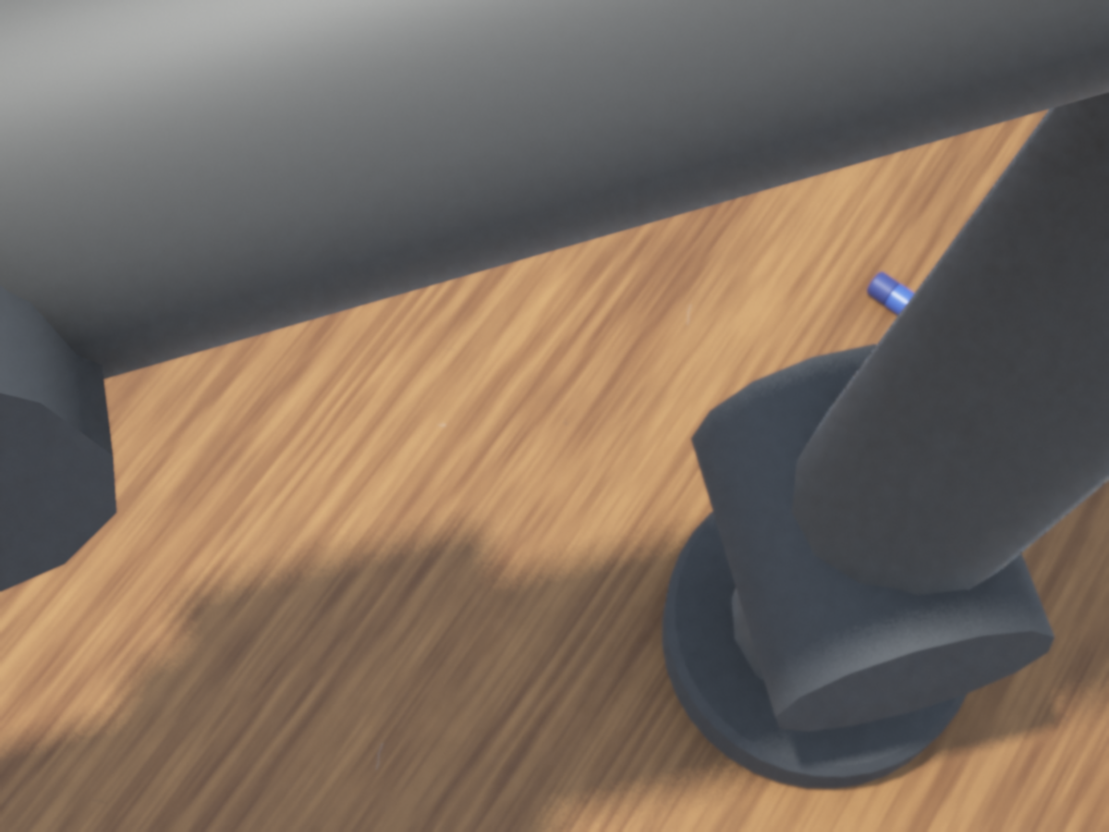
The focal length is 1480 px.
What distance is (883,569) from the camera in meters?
0.52

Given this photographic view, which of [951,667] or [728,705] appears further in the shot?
[728,705]

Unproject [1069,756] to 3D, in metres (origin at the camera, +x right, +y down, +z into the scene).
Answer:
(0.238, 0.157, 0.686)

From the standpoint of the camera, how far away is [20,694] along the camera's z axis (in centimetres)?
69.8

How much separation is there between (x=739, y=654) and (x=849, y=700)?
0.11m

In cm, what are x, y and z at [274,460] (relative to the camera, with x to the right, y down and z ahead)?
(-14.1, 2.3, 74.9)

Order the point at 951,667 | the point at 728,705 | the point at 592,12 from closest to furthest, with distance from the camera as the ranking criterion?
the point at 592,12, the point at 951,667, the point at 728,705

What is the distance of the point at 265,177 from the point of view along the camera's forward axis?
23.6cm

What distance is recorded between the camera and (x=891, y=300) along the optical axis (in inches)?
30.57

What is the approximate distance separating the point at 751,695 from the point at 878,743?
5.9 centimetres

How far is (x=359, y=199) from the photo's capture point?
24.0 centimetres

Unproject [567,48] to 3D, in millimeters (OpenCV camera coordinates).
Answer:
(2, -57, 229)

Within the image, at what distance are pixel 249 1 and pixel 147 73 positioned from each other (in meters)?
0.02

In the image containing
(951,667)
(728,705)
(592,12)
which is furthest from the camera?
(728,705)

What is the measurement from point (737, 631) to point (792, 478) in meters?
0.14

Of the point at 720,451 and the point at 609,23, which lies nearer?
the point at 609,23

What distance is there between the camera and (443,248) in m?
0.25

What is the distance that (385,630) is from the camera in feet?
2.33

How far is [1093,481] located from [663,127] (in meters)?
0.26

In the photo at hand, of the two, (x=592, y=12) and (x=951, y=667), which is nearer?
(x=592, y=12)

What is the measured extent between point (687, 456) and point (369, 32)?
53.7 cm

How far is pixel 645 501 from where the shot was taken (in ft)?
2.43

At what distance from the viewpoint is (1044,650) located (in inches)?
22.30
